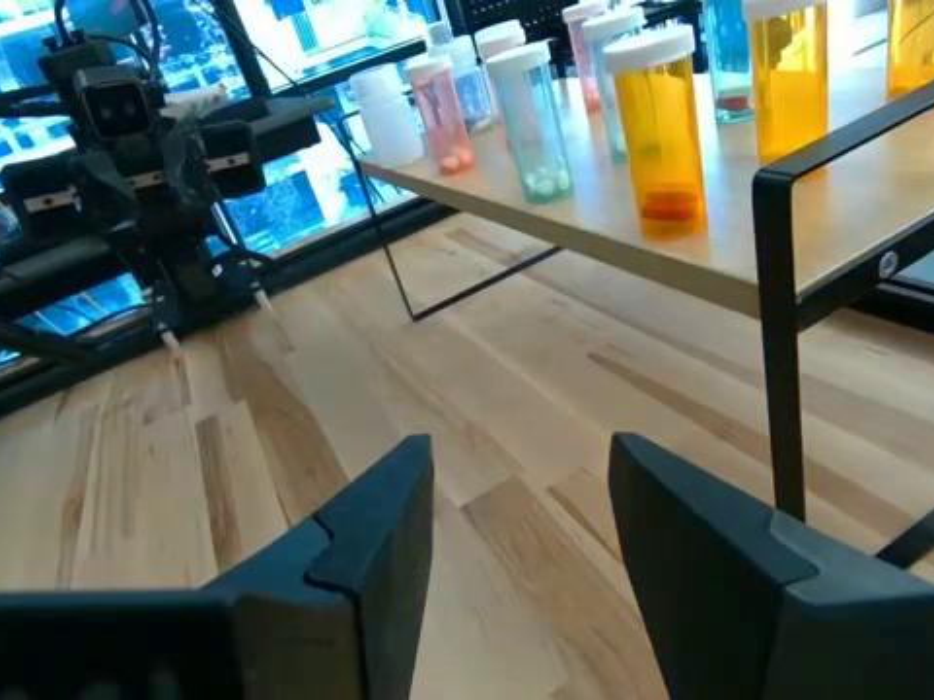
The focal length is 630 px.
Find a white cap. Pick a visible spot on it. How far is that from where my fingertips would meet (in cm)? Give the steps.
Where the fingertips would meet: at (533, 457), depth ~ 10.9 cm
White cap: at (646, 49), depth ~ 18.5 cm
Forward = object depth - fingertip depth = 18.5 - 10.9 = 7.6 cm
Right of the fingertips ~ 4.1 cm
Down from the fingertips ~ -10.7 cm
Distance = sqrt(forward**2 + right**2 + down**2) = sqrt(7.6**2 + 4.1**2 + (-10.7)**2) = 13.7 cm
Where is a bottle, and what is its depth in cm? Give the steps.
Location: (518, 69)
Edge pixels: (515, 49), (553, 198)
Size in pixels = sqrt((553 - 515)**2 + (198 - 49)**2) = 154 px
True size ~ 6.3 cm
Depth = focal length * true size / size in pixels = 630 * 6.3 / 154 = 25.8 cm
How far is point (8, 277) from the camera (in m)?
0.621
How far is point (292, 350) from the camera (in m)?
0.586
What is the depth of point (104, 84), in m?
0.496
